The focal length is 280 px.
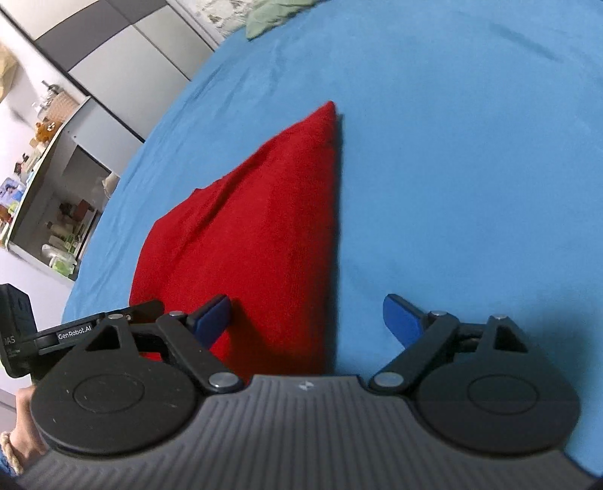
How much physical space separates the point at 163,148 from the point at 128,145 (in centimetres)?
37.3

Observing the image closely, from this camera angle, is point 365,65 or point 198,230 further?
point 365,65

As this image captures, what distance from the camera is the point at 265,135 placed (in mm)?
342

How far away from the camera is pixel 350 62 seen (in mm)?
336

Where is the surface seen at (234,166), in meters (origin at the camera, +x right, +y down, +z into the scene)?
(-0.091, -0.089, 0.342)

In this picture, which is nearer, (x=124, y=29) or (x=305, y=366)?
(x=305, y=366)

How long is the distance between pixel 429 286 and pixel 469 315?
2.9 centimetres

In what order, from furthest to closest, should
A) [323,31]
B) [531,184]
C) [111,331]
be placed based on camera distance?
[323,31] → [531,184] → [111,331]

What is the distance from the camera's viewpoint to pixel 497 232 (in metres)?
0.133

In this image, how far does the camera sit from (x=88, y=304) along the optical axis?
41.0 centimetres

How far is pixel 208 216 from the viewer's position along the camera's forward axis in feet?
0.758

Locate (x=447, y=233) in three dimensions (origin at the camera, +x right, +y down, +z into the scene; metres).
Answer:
(0.083, -0.001, 0.151)

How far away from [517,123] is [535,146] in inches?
1.06

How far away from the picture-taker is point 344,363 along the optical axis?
0.143 m

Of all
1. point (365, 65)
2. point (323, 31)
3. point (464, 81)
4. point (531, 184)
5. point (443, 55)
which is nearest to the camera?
point (531, 184)

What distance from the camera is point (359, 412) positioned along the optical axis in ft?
0.156

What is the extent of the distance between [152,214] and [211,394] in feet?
1.439

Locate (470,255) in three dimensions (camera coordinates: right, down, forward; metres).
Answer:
(0.092, 0.011, 0.137)

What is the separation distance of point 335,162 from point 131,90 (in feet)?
3.538

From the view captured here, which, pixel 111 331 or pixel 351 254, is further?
pixel 351 254

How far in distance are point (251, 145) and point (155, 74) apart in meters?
1.060

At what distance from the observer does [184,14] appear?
1.155m

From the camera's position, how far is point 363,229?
18.5 centimetres
